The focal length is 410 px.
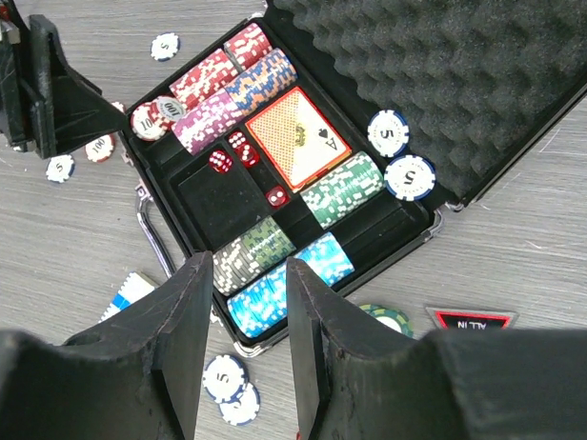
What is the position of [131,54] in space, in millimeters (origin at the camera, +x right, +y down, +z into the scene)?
(-207, -212, 507)

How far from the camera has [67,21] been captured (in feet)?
1.800

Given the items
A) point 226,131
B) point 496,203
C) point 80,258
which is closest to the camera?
point 496,203

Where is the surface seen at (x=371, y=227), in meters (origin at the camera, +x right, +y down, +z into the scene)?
(0.068, 0.006, 0.377)

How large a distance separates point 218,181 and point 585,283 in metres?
0.332

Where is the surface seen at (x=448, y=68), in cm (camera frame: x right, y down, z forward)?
(10.2, -10.1, 28.1)

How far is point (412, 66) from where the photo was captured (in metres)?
0.306

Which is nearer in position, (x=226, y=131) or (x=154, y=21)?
(x=226, y=131)

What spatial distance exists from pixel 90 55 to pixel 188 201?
0.894 feet

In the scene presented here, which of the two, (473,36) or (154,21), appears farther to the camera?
(154,21)

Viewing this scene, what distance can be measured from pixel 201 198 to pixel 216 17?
235mm

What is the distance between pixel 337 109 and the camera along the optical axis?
38.4 centimetres

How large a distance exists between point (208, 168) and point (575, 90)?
1.042ft

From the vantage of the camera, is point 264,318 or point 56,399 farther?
point 264,318

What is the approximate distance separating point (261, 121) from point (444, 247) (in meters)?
0.208

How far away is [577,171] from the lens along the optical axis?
14.58 inches

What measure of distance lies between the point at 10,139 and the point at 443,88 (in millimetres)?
308

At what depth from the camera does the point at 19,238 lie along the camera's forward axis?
1.544 ft

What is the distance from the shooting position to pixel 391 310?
0.351m

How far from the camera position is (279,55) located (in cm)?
40.4

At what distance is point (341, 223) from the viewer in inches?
14.76

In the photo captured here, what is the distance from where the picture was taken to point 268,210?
0.390 metres

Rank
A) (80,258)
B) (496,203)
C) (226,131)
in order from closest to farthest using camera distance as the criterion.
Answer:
(496,203)
(226,131)
(80,258)
